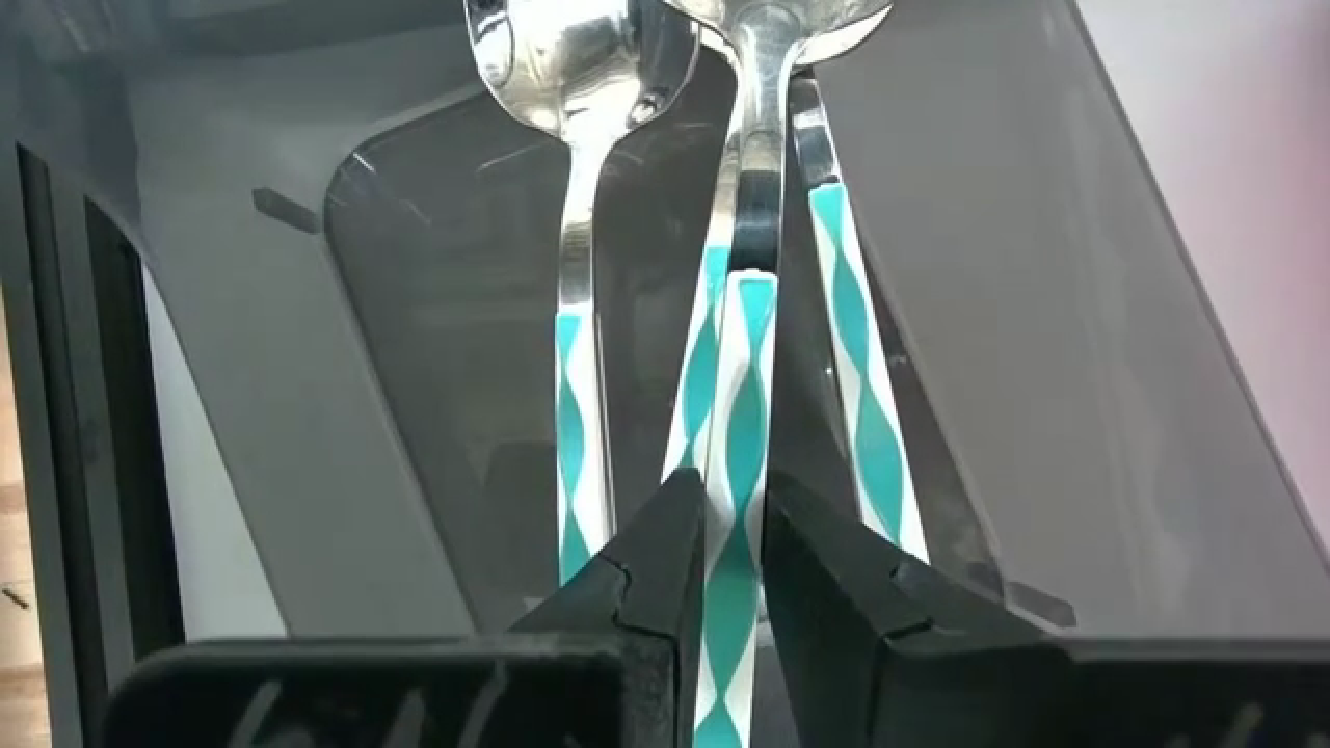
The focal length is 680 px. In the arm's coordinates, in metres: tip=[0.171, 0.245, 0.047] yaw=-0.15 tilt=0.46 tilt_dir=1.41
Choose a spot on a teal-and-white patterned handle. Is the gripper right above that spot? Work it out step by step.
Teal-and-white patterned handle: at (732, 395)
Going straight down, the gripper lands at: (733, 497)
Gap right in the picture ≈ -0.001 m
Gap up in the picture ≈ 0.016 m
Picture right, in the arm's axes = (cos(yaw), sin(yaw)) = (cos(-0.15), sin(-0.15)) = (0.989, -0.149)
Picture up, in the arm's axes = (-sin(yaw), cos(yaw)) = (0.149, 0.989)
Move = gap right · picture right + gap up · picture up = -0.001 · (0.989, -0.149) + 0.016 · (0.149, 0.989) = (0.001, 0.016) m
Target = tip + move = (0.171, 0.245) + (0.001, 0.016) = (0.172, 0.261) m
Distance to move = √(0.001² + 0.016²) = 0.016 m
Lined up (within 0.02 m)? 0.016 < 0.02, so yes
